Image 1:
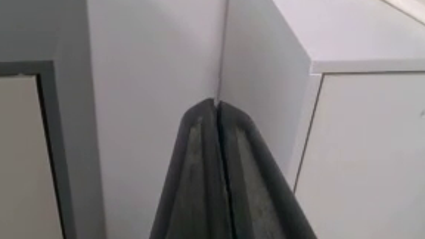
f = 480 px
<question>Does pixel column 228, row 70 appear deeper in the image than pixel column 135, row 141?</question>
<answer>no</answer>
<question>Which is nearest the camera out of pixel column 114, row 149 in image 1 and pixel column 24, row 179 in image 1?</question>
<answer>Pretty sure it's pixel column 24, row 179 in image 1.</answer>
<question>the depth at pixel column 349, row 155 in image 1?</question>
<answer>I'd estimate 0.436 m.</answer>
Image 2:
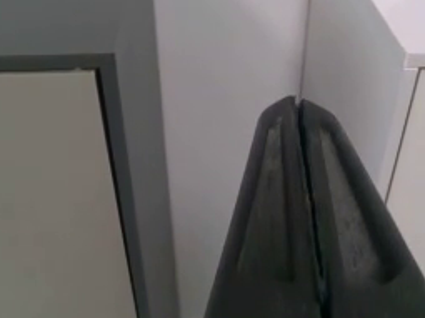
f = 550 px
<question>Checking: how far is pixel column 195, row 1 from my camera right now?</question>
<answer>I'd estimate 0.619 m.</answer>
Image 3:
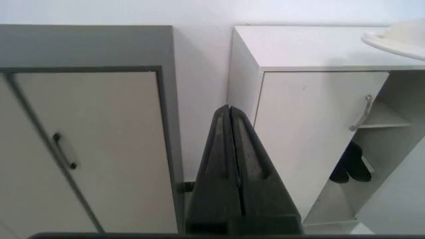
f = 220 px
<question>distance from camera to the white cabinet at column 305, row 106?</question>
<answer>Around 0.468 m.</answer>
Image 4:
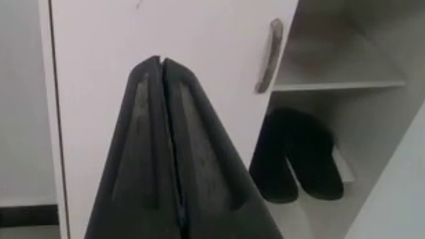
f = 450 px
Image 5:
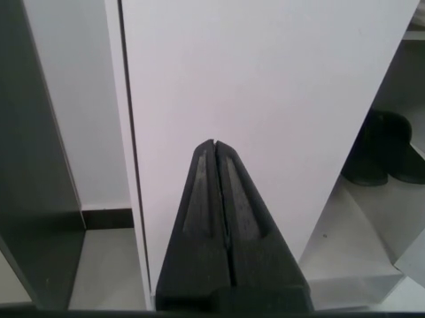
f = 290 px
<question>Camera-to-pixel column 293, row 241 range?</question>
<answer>Approximately 0.446 m.</answer>
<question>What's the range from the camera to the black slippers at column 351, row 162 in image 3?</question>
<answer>About 0.751 m.</answer>
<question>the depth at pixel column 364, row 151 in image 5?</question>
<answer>That's 0.503 m.</answer>
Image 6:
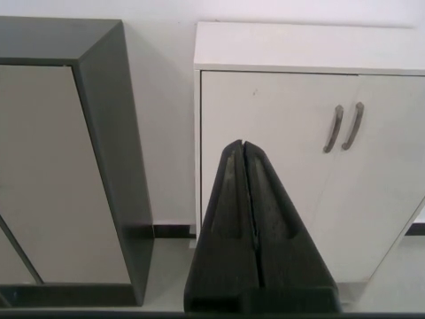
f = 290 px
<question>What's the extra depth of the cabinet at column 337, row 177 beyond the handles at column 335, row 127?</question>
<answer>Approximately 0.097 m.</answer>
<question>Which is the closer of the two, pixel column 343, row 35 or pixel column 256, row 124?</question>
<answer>Pixel column 256, row 124.</answer>
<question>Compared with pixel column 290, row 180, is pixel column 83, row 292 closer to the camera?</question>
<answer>no</answer>
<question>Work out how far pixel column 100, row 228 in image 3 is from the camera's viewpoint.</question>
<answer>Looks like 0.686 m.</answer>
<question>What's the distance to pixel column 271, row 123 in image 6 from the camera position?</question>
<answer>It's about 0.511 m away.</answer>
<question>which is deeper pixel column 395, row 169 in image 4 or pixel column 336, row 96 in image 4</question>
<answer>Pixel column 336, row 96 in image 4.</answer>
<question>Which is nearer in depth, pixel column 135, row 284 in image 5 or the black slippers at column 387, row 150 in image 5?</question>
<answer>It looks like the black slippers at column 387, row 150 in image 5 is nearer.</answer>
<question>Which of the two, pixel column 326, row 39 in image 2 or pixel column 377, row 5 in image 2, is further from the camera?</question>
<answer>It would be pixel column 326, row 39 in image 2.</answer>
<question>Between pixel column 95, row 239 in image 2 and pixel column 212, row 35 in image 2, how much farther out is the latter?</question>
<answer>About 0.183 m further away.</answer>
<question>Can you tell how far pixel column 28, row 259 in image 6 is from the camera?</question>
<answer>0.739 m.</answer>
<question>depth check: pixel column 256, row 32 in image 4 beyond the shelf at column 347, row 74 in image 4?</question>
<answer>no</answer>
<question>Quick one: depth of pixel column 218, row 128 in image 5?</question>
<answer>0.314 m.</answer>
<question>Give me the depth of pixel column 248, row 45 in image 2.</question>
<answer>0.655 m from the camera.</answer>
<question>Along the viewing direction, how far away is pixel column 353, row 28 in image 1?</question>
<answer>Roughly 0.425 m.</answer>
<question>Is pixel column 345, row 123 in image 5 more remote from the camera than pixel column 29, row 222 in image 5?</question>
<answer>no</answer>
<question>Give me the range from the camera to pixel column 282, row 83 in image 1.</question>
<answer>It's roughly 0.439 m from the lens.</answer>
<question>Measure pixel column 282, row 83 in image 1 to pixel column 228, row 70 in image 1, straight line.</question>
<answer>About 0.202 m apart.</answer>
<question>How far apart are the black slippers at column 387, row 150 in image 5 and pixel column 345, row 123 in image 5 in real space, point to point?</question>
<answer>I'd say 0.229 m.</answer>
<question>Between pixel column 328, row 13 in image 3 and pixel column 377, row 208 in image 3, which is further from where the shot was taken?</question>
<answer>Pixel column 377, row 208 in image 3.</answer>
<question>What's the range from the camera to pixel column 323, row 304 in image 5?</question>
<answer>0.633 m.</answer>
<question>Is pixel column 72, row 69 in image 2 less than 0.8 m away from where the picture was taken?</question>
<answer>yes</answer>
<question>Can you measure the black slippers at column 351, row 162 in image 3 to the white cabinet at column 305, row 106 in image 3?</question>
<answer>roughly 0.438 m</answer>
